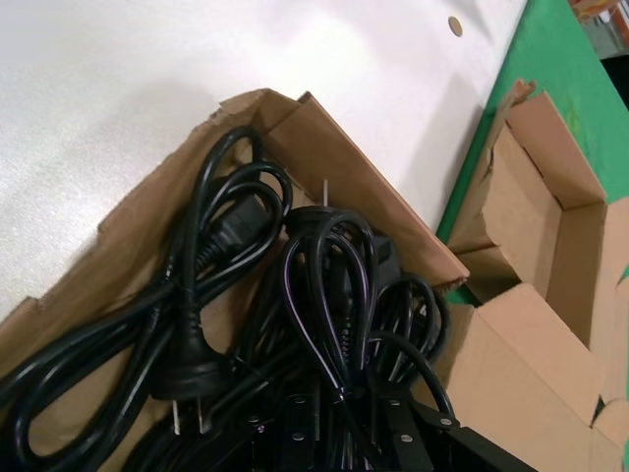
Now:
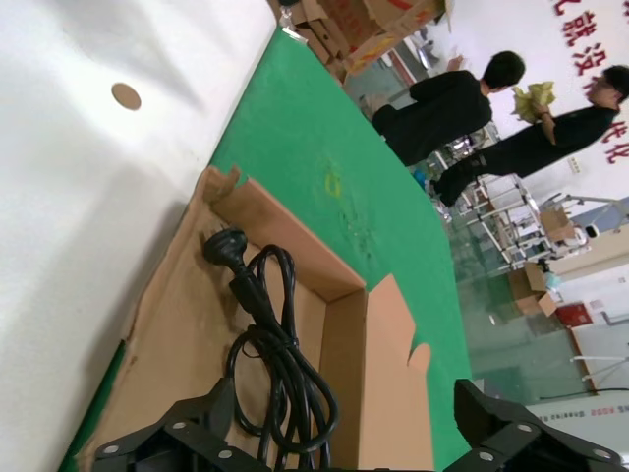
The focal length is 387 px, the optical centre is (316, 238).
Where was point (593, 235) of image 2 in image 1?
out of view
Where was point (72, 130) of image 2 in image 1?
[433, 45]
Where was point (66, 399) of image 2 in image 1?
[437, 200]
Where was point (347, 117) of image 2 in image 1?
[589, 63]
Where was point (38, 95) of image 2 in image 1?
[419, 20]
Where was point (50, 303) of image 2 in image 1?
[429, 146]
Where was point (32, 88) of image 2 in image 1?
[417, 15]
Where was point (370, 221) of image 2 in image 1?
[598, 162]
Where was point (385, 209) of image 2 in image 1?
[612, 156]
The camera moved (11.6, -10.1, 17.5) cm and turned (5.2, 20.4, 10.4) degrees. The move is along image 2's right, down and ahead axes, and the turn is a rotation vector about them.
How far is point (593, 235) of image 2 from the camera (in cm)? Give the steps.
Match in image 1: out of view, so can't triangulate
Estimated depth ≈ 498.3 cm
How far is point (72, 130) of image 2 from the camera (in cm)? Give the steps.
Match in image 1: (433, 45)
Lens distortion: small
Corrected for the turn = (433, 45) rotated by (-5.2, -20.4, -10.4) degrees = (260, 87)
Shift in x = 260 − 72 = 188 px
Pixels from centre = 260 − 316 = -56 px
Depth = (focal length × move right − pixels from centre × move ahead) ÷ shift = (387 × 11.6 − (-56) × 17.5) ÷ 188 = (4489.2 − (-980)) ÷ 188 = 5469.2 ÷ 188 = 29.1 cm
